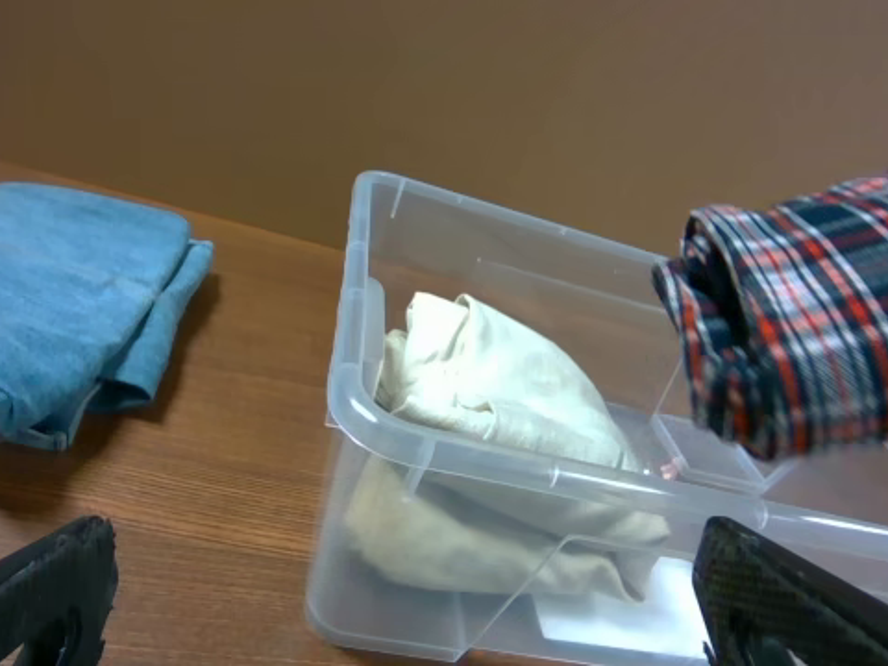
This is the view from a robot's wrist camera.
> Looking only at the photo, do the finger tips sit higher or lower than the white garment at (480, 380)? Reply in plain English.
The finger tips are lower in the photo.
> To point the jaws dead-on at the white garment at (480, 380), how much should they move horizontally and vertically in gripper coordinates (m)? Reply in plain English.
It's 0.039 m right and 0.100 m down in the gripper's frame.
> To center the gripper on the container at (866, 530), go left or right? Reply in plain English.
The container? right.
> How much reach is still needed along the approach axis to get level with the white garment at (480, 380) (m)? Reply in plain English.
0.221 m forward.
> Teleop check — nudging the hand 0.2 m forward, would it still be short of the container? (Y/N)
N
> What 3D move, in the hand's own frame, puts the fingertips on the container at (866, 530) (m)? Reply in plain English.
The TCP reaches the container at (866, 530) after a tool-frame translation of 0.165 m right, 0.086 m down and 0.091 m forward.
